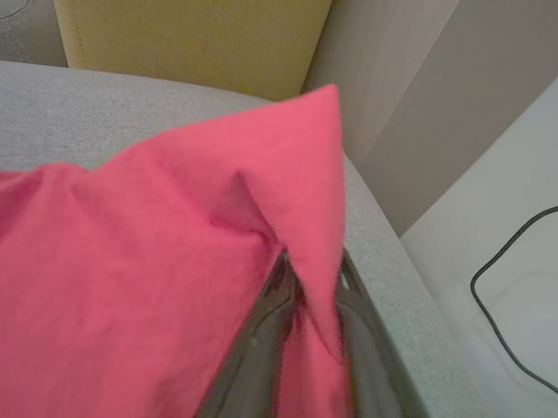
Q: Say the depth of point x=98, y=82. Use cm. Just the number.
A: 26.2
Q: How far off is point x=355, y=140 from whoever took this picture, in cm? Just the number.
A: 38.1
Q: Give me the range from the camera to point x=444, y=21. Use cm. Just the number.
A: 25.8
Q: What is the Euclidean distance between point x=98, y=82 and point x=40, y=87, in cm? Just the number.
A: 4.2
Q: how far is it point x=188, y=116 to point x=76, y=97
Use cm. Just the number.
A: 8.1
